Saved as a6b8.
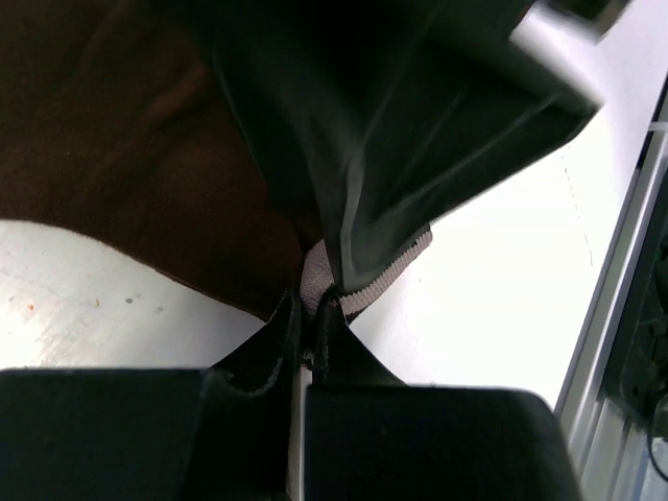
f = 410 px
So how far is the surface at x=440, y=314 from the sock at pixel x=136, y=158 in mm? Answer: 143
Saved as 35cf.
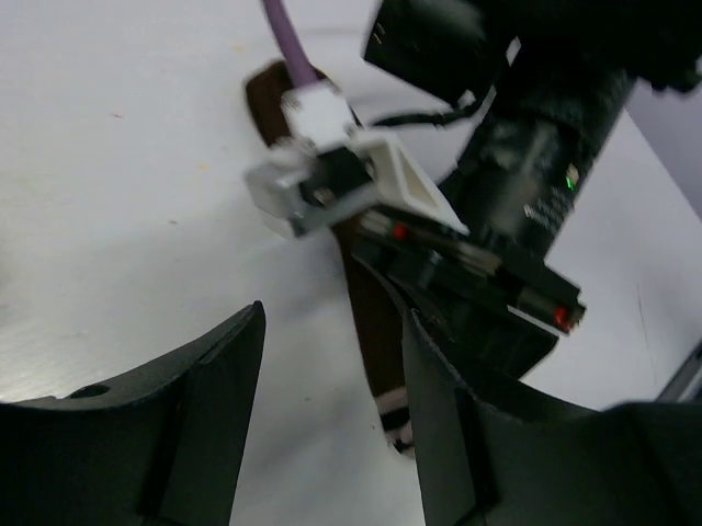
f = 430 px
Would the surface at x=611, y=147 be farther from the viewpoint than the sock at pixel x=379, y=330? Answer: yes
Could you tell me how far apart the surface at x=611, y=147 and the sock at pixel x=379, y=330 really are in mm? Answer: 418
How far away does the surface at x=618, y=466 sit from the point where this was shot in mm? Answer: 36
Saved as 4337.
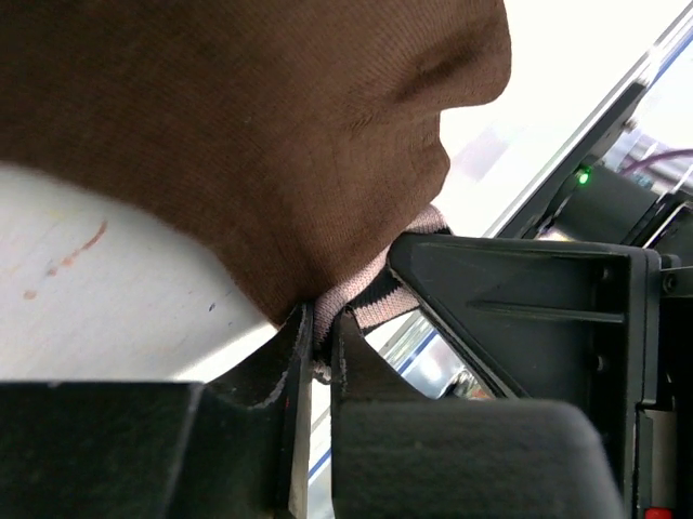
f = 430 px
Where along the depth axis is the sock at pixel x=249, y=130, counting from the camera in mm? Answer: 89
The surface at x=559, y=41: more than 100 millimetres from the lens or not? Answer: yes
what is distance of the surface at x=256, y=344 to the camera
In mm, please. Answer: 148
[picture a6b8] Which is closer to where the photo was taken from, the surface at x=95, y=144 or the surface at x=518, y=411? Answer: surface at x=518, y=411
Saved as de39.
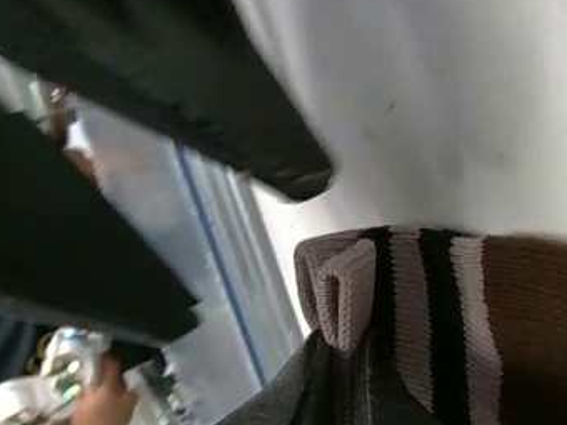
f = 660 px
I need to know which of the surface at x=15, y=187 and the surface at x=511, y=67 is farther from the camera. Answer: surface at x=15, y=187
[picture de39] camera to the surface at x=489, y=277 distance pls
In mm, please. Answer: 121
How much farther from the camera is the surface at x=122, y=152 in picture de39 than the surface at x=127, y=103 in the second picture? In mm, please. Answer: 301
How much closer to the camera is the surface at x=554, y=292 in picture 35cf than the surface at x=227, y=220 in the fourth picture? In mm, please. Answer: 123
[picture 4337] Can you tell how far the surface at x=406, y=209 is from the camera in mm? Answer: 144
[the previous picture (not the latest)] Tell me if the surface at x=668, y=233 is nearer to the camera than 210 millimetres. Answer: no
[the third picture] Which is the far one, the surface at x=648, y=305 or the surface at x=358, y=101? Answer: surface at x=648, y=305
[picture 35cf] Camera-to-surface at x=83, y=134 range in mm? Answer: 239
